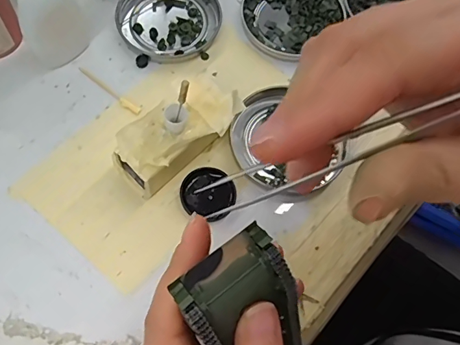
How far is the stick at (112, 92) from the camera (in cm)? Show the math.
Edges: (79, 69), (140, 111)
Actual span ≈ 5.4 cm
Apparent span = √((140 − 79)² + (111 − 69)²) = 74 px
Focal length ≈ 440 px
Depth = focal length × actual span / apparent span = 440 × 5.4 / 74 = 32.1 cm
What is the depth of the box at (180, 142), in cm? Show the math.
Edges: (132, 187), (235, 92)
Actual span ≈ 9.1 cm
Apparent span = √((235 − 132)² + (187 − 92)²) = 140 px
Depth = focal length × actual span / apparent span = 440 × 9.1 / 140 = 28.6 cm
